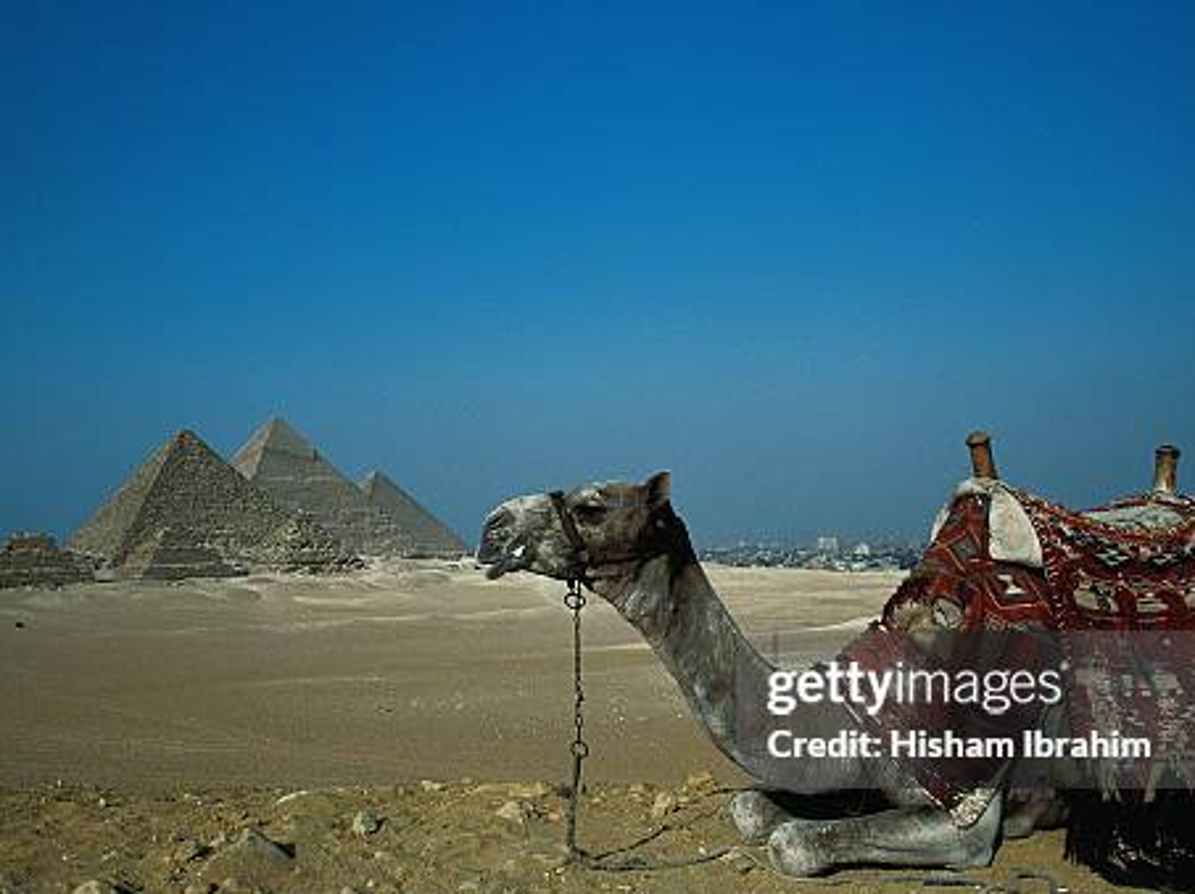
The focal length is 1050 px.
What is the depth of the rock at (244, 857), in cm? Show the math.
Edge pixels: (208, 862), (293, 865)
True size ≈ 35.7 cm
Size in the image = √((293 − 208)² + (865 − 862)²) = 85 px
Depth = focal length × true size / size in the image = 1050 × 35.7 / 85 = 441.0 cm
